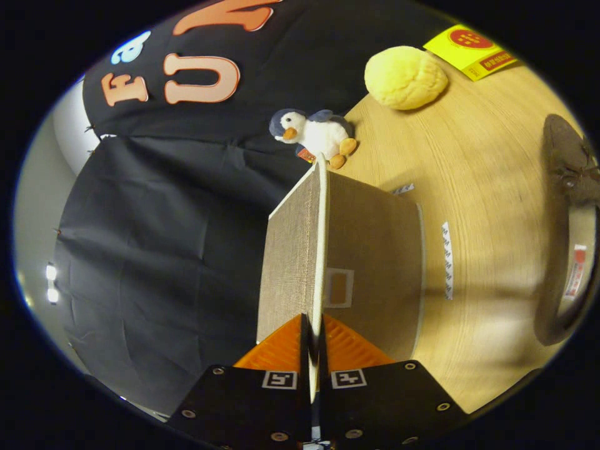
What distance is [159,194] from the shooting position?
0.81 meters

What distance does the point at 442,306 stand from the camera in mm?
202

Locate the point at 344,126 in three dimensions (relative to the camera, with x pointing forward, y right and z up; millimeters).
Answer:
(452, 108, 285)

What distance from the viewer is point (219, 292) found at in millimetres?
770

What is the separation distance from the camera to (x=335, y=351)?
91 millimetres

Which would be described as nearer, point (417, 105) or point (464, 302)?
point (464, 302)

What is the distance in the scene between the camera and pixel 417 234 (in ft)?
0.82

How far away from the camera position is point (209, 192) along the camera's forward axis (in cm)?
91.5

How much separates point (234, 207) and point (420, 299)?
0.88 m

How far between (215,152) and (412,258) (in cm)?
101.0

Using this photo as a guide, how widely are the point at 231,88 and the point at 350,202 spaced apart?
0.73 m

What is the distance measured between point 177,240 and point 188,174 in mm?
389

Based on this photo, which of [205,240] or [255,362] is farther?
[205,240]

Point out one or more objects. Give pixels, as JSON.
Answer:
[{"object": "shoe", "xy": [573, 212]}]

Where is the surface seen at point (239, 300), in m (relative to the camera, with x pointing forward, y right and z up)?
(0.790, -0.263, -0.362)

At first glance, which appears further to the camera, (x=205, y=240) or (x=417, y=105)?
(x=205, y=240)

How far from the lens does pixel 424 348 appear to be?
20.1cm

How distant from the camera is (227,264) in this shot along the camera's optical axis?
32.64 inches
